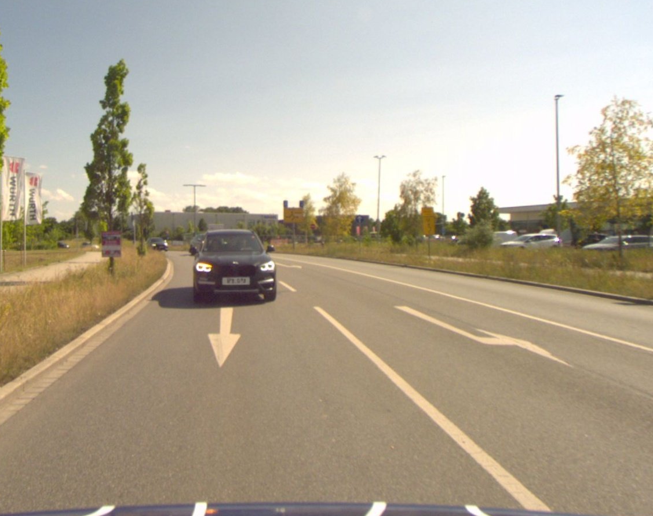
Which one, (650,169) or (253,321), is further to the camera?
(650,169)

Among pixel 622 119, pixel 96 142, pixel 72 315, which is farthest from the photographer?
pixel 622 119

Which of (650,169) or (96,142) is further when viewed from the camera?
(650,169)

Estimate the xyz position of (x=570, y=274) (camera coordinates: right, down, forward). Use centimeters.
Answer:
(714, 46, 1874)

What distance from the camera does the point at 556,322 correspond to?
36.2 ft

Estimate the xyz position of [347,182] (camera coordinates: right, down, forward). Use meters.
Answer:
(1.38, -7.87, 56.95)

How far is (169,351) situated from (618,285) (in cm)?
1285

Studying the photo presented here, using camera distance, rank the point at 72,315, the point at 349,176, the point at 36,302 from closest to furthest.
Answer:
the point at 72,315 < the point at 36,302 < the point at 349,176

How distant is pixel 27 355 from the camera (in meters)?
5.96

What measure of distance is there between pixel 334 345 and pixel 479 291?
365 inches

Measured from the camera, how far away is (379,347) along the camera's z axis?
7.91m

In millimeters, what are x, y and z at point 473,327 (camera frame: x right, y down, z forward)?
(2280, 1160, 9811)

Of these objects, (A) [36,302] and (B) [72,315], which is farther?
(A) [36,302]

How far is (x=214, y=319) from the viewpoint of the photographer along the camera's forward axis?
10.0m

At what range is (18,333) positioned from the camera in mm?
6800

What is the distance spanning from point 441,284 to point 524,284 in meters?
2.34

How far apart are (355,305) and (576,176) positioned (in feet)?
60.1

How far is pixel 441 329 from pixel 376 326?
3.35 ft

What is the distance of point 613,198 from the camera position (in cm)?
2528

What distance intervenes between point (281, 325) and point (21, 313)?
486 cm

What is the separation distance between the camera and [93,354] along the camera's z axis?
7.03 m

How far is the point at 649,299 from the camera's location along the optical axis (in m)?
14.1

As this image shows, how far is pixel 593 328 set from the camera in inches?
401
